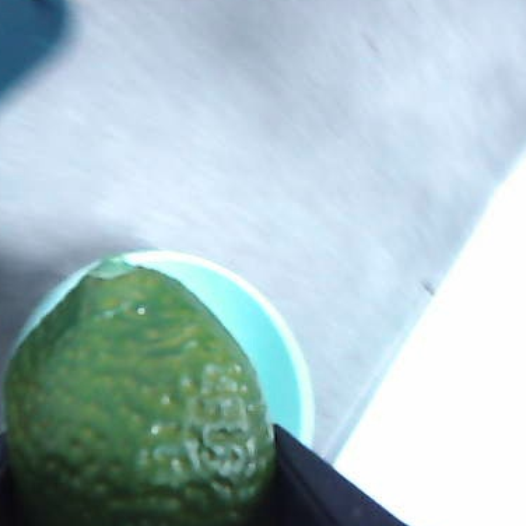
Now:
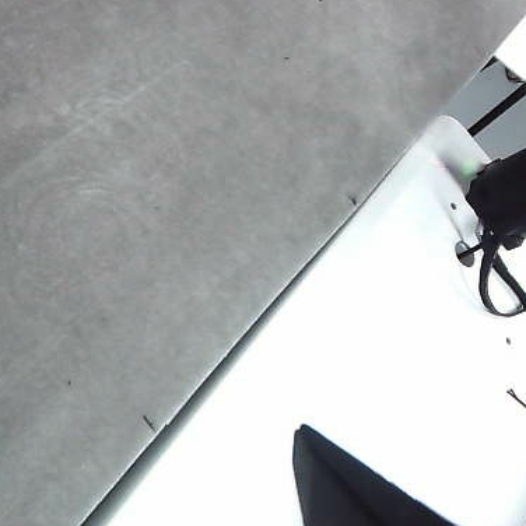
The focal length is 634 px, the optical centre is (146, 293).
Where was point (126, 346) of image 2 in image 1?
out of view
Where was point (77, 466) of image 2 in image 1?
out of view
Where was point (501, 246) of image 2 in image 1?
out of view
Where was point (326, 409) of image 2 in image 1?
out of view
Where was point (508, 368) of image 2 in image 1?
out of view
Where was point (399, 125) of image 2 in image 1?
[479, 176]
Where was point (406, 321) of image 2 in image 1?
[505, 428]
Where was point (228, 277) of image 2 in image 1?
hidden
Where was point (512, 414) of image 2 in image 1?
out of view
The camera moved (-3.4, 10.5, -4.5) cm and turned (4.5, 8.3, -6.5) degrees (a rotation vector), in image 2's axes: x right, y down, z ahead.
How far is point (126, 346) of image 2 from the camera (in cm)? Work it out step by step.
In image 1: out of view, so can't triangulate
Depth by eye ≈ 32.0 cm
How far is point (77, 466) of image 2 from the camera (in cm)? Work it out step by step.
In image 1: out of view, so can't triangulate
Depth by eye ≈ 29.2 cm
